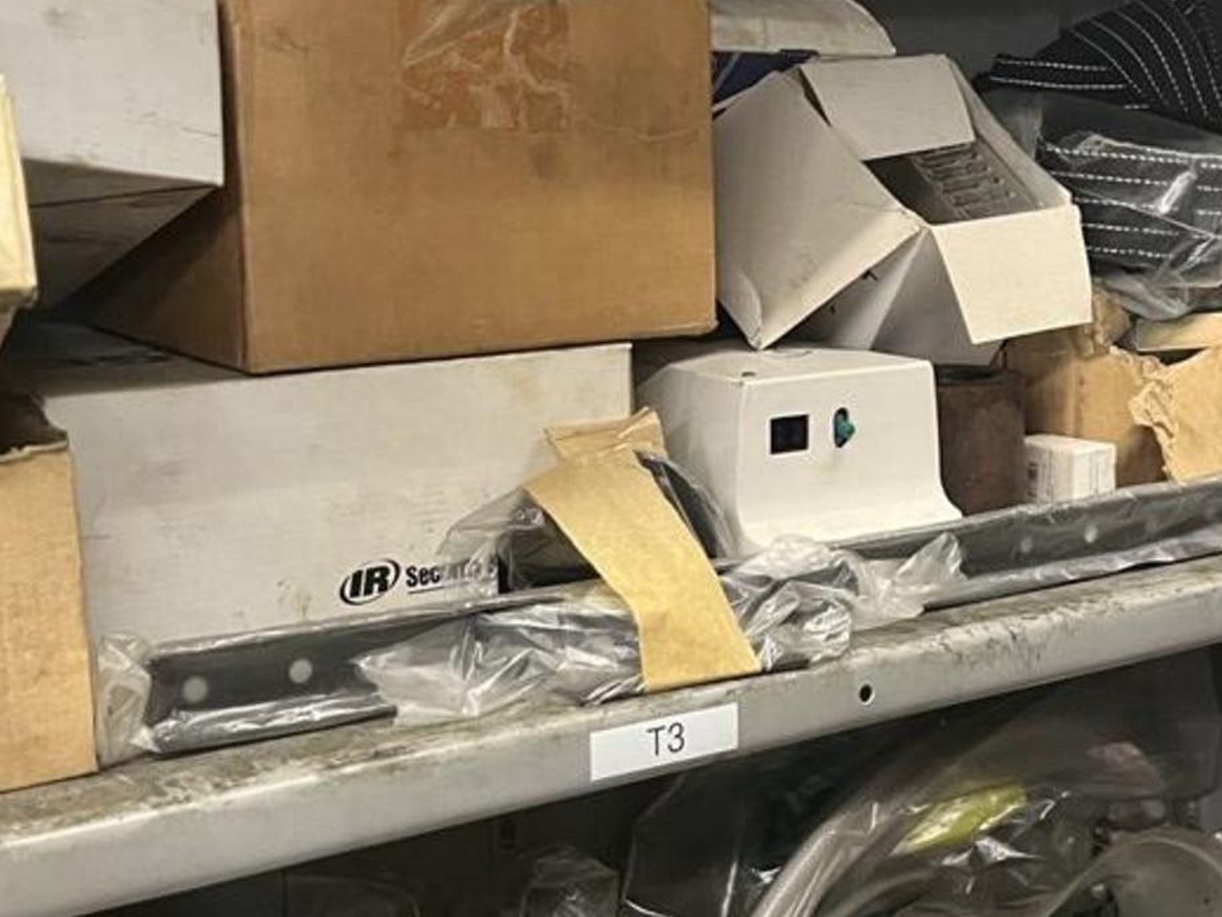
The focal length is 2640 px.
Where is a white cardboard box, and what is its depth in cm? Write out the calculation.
Location: (294, 474)
Edge pixels: (78, 499), (626, 413)
Apparent size = √((626 − 78)² + (499 − 413)²) = 555 px
True size ≈ 27.8 cm
Depth = focal length × true size / apparent size = 2640 × 27.8 / 555 = 132.2 cm
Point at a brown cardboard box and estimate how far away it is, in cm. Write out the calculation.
Location: (442, 176)
Edge pixels: (94, 290), (709, 115)
Apparent size = √((709 − 94)² + (290 − 115)²) = 639 px
True size ≈ 32.3 cm
Depth = focal length × true size / apparent size = 2640 × 32.3 / 639 = 133.4 cm
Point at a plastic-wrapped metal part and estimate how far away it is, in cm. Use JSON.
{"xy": [765, 607], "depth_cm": 136.9}
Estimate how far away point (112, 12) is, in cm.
121.5
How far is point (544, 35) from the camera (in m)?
1.347
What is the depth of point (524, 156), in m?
1.352
